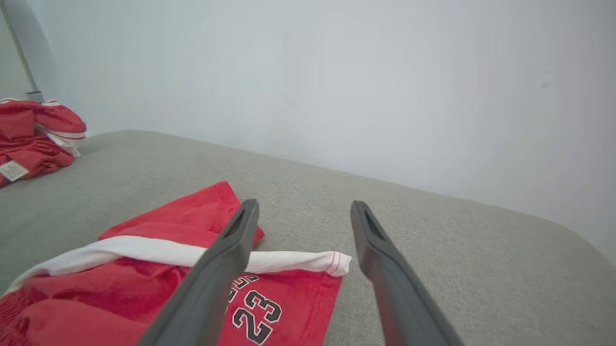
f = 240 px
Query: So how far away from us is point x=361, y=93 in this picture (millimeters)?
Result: 561 mm
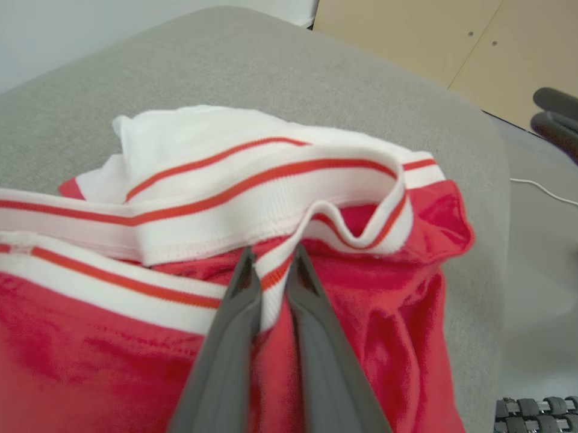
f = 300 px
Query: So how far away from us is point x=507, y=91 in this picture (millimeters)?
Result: 1003 mm
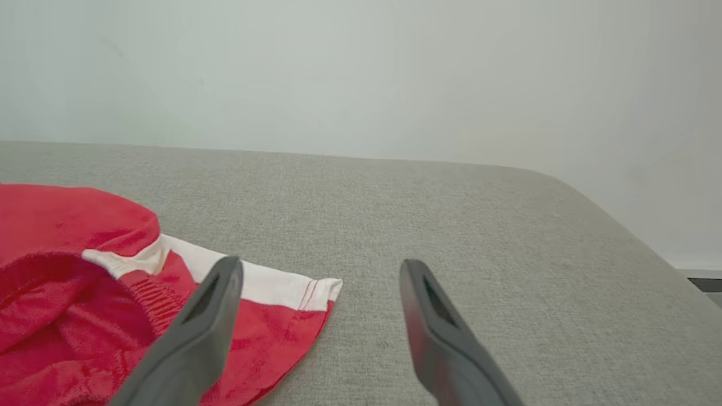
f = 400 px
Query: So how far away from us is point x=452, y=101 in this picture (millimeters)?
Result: 644 mm
